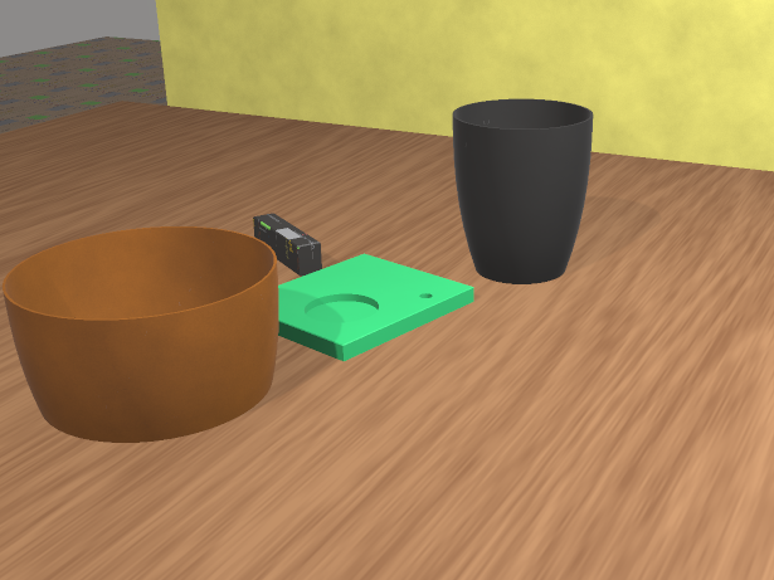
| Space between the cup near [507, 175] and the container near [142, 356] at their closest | 6.0 inches |
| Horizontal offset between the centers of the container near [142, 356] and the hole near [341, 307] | 4.7 inches |
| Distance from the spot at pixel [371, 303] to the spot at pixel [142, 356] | 7.3 inches |
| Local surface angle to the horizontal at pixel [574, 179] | 86° |
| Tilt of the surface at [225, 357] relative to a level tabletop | 85° |
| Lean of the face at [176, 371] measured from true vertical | 5° |
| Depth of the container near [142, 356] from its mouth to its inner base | 2.5 inches |
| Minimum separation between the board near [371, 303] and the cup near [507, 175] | 1.2 inches |
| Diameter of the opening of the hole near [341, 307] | 1.7 inches |
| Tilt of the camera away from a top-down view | 68° |
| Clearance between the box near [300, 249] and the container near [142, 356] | 4.0 inches |
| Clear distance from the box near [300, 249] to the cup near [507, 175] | 3.7 inches |
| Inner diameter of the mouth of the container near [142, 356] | 5.1 inches |
